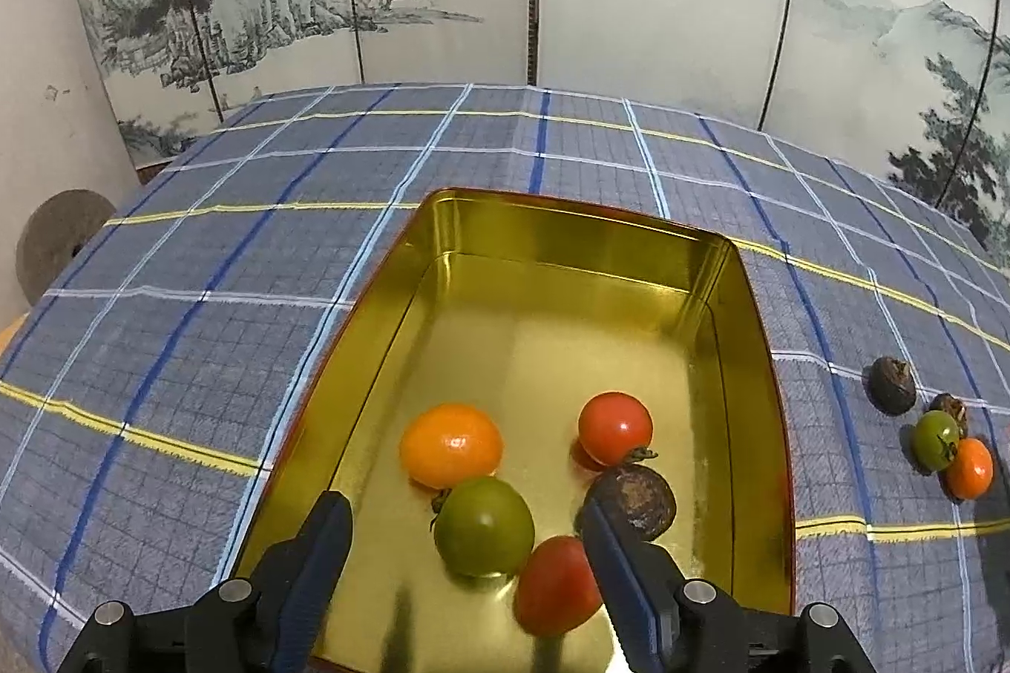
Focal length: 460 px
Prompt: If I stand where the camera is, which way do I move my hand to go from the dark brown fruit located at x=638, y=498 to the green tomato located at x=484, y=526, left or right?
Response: left

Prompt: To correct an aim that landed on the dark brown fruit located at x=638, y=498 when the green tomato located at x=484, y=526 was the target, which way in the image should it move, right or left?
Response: left

